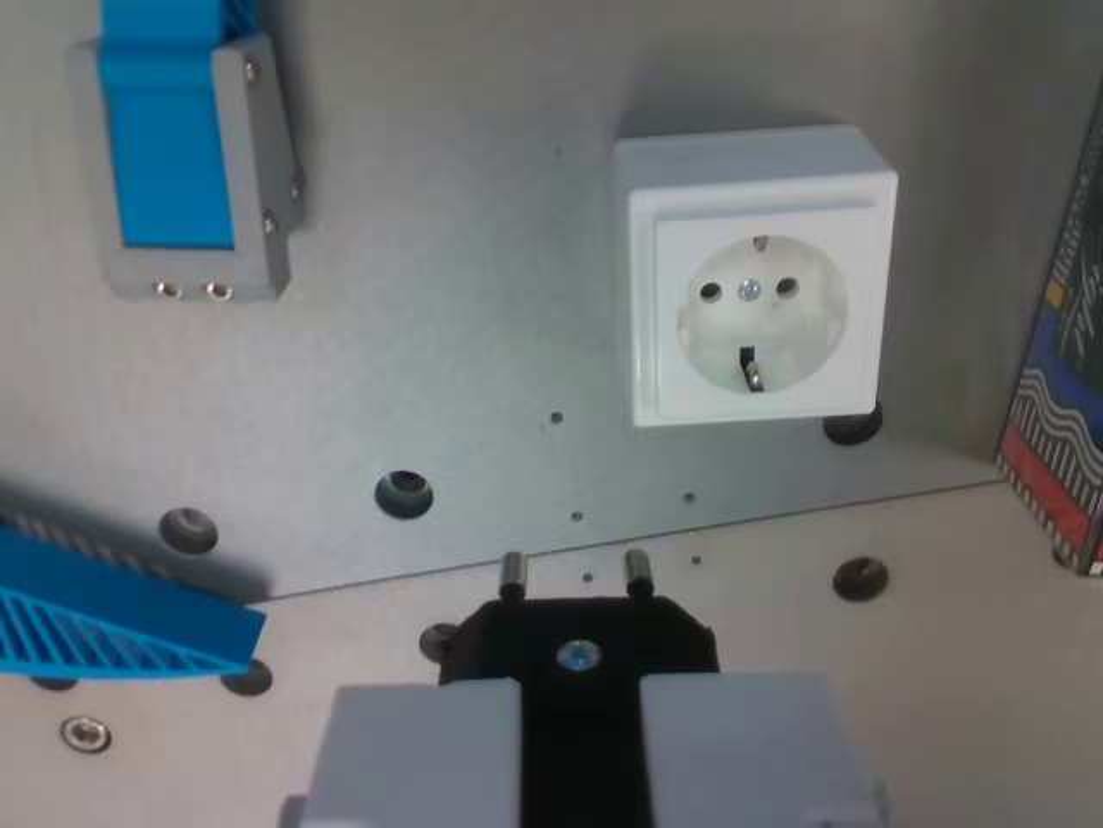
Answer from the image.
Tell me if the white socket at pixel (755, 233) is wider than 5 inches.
no
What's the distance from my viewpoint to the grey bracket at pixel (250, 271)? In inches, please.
10.0
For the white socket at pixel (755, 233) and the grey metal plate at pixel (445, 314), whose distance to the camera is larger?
grey metal plate
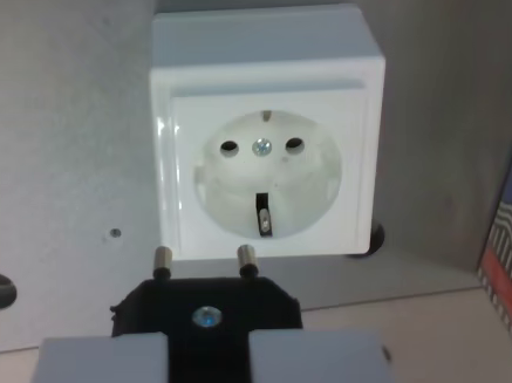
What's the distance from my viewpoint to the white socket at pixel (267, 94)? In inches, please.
7.1
